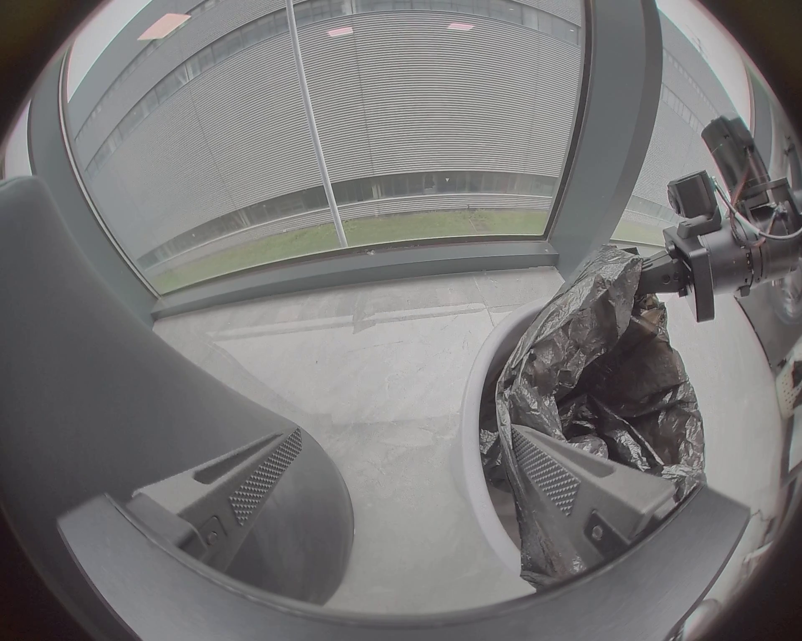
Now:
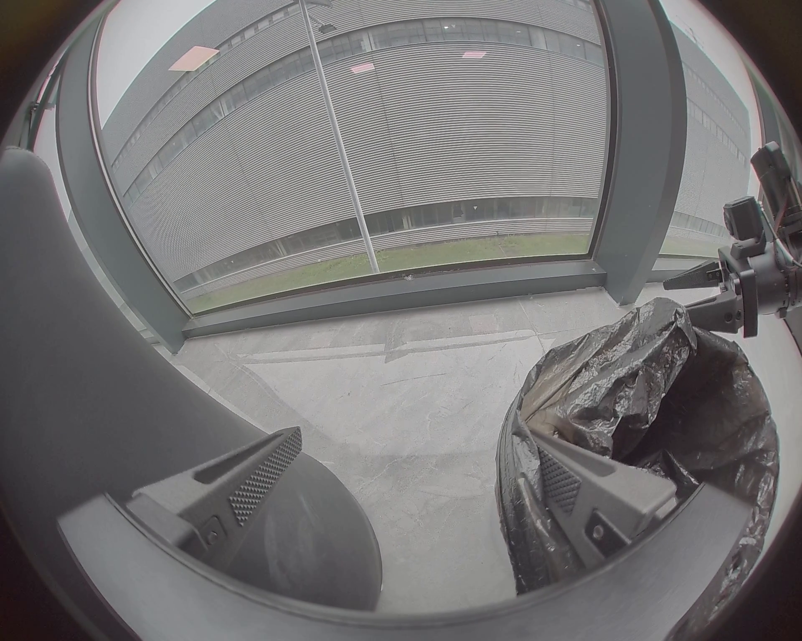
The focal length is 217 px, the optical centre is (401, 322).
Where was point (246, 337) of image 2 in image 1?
[216, 314]
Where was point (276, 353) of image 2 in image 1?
[247, 327]
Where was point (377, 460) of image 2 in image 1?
[343, 418]
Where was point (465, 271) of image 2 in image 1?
[425, 247]
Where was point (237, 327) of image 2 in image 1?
[207, 304]
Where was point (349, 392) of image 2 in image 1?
[317, 359]
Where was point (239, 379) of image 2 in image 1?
[212, 355]
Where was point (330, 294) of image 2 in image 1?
[296, 269]
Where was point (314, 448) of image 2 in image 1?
[288, 412]
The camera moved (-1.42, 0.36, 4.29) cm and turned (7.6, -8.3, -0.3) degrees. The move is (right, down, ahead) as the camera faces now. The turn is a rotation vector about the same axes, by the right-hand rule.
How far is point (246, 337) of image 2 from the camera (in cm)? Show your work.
In image 1: (216, 314)
Lens distortion: too large to triangulate
Depth by eye: about 54.2 cm
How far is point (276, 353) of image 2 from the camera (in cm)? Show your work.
In image 1: (247, 327)
Lens distortion: too large to triangulate
Depth by eye: about 47.8 cm
